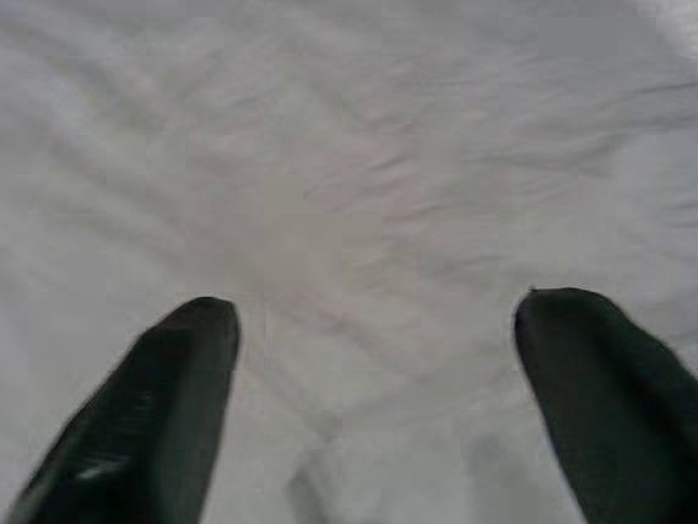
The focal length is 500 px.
Q: Can you tell how far the point at 382,233 is from the camera? Measure in cm. A rough figure will do.
A: around 38 cm
Q: Can you tell how far the point at 602,91 is from the camera? Measure in cm. A rough figure will do.
A: around 46 cm
Q: Can you tell how far the point at 371,516 is from the camera? Measure in cm. A rough figure will do.
A: around 26 cm
Q: Can you tell how far the point at 526,73 is from the camera? Measure in cm. A rough figure will do.
A: around 48 cm
Q: Can you tell how far the point at 362,487 is from the camera? Measure in cm. A rough figure will do.
A: around 26 cm
